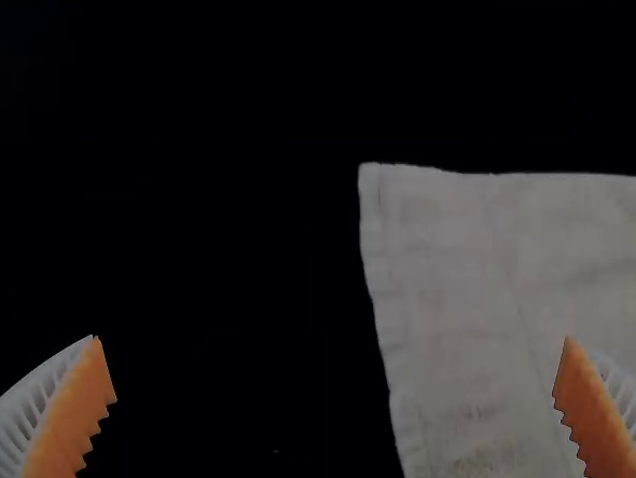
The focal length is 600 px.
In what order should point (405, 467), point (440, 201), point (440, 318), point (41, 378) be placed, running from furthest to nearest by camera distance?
point (440, 201) > point (440, 318) > point (405, 467) > point (41, 378)

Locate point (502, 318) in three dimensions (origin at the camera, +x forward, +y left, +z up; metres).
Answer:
(0.307, -0.100, -0.043)

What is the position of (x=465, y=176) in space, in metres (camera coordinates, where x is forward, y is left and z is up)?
(0.376, -0.095, 0.041)

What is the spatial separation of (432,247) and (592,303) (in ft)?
0.34

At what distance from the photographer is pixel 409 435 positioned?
259 millimetres

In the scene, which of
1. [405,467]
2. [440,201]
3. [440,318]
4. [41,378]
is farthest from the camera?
[440,201]

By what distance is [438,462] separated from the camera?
25.0 centimetres

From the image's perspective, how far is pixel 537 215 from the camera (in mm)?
361

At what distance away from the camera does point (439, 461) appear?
25.1 cm

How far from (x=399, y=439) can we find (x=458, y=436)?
0.03 metres

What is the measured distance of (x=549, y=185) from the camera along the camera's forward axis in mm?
381

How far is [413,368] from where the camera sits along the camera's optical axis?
0.28 m

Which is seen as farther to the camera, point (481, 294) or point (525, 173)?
point (525, 173)

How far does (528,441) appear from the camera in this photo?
0.850 ft

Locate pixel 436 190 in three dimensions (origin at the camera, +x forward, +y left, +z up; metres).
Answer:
(0.362, -0.073, 0.030)

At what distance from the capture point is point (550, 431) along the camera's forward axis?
26.3 cm

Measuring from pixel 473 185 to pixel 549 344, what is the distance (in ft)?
0.40

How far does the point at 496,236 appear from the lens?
0.34m

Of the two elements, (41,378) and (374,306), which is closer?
(41,378)

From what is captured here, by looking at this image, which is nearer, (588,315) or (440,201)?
(588,315)

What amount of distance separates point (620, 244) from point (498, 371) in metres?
0.14

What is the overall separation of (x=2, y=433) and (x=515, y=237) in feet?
1.03

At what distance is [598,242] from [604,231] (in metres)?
0.01
